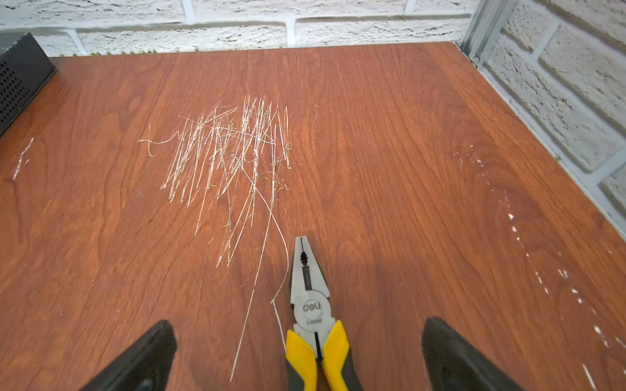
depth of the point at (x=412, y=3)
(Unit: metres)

roughly 0.366 metres

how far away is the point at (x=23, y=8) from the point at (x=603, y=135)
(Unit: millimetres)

roughly 693 millimetres

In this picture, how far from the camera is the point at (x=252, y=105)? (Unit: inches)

roughly 11.5 inches

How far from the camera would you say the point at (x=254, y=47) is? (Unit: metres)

roughly 0.383 metres

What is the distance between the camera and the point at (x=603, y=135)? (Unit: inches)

roughly 10.3 inches

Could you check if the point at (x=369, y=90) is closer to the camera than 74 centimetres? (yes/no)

yes

